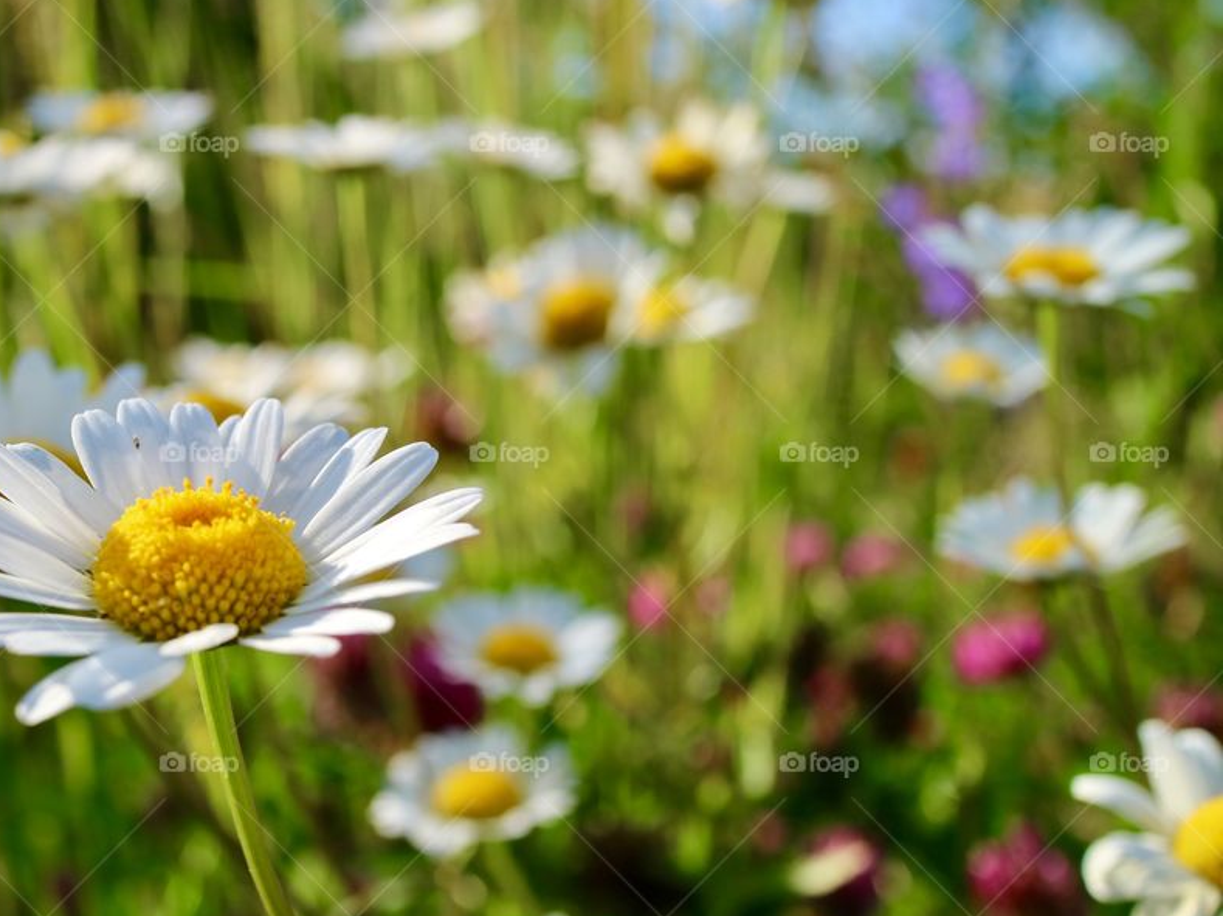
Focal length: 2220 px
From the viewpoint of this photo, the yellow pollen disc at <196, 563> is 0.199 m away.
As far as I can tell, the green flower stem at <259, 843> is 0.190 m from the camera.
The estimated length of the yellow pollen disc at <196, 563> is 0.019 m.
